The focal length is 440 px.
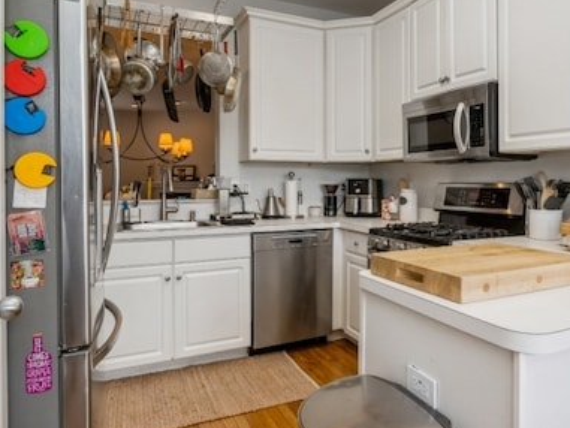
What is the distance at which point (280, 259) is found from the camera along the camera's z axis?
300 centimetres

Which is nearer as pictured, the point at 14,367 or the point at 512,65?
the point at 14,367

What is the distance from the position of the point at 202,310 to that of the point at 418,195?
1.72 m

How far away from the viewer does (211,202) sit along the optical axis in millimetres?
3465

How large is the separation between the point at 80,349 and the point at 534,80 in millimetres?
2102

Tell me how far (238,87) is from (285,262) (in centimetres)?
128

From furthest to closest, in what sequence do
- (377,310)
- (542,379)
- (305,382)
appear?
(305,382)
(377,310)
(542,379)

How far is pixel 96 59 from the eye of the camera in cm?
162

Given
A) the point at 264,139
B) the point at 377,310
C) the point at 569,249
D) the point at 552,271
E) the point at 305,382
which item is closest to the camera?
the point at 552,271

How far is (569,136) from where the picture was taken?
5.76 feet

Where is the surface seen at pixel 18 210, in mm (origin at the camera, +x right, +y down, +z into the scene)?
(-731, -17, 1339)

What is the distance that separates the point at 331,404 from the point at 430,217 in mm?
2230

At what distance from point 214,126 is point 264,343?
1681 mm

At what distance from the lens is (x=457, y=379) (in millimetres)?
966

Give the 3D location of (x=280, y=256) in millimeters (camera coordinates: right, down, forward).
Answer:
(-11, 280, 3001)

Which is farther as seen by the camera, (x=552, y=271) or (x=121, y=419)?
(x=121, y=419)

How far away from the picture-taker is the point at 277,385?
2.64 metres

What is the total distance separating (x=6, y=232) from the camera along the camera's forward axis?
134 centimetres

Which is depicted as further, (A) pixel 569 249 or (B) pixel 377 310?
(A) pixel 569 249

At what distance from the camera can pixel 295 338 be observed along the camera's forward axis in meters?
3.10

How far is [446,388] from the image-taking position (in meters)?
1.00

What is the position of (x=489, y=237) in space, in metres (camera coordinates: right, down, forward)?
(1.08, 0.12, 2.19)

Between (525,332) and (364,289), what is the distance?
1.93 feet
